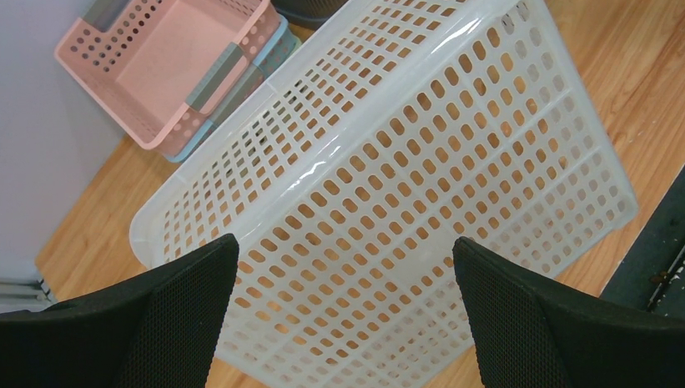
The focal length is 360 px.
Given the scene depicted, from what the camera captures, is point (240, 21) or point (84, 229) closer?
point (240, 21)

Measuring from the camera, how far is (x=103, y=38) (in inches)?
20.74

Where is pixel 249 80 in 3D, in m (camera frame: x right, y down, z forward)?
(-0.104, -0.127, 0.404)

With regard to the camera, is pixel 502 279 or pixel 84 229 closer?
pixel 502 279

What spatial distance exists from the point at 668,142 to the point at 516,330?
37.4 centimetres

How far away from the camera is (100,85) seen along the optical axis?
498 mm

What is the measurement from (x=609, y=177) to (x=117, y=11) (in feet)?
2.079

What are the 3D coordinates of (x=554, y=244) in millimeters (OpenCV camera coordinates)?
(150, 36, 252)

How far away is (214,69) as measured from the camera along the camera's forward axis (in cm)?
37.0

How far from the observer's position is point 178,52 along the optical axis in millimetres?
533

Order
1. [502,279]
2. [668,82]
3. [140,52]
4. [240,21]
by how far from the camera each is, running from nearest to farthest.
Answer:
[502,279]
[668,82]
[240,21]
[140,52]

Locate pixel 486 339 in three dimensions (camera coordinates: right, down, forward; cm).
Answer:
(4.5, 4.6, 11.2)

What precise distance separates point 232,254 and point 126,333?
6.7 cm

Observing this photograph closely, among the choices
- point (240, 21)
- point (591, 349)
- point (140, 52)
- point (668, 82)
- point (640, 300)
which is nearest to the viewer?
point (591, 349)

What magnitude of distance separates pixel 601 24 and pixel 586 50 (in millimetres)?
35

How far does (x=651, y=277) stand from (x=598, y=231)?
13.7cm

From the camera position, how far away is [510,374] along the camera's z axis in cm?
9.6

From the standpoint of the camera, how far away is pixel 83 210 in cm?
61.5

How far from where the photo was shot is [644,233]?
0.329 m

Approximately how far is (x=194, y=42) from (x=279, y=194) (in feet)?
1.448

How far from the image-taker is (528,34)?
18.9cm

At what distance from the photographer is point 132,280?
0.095 m
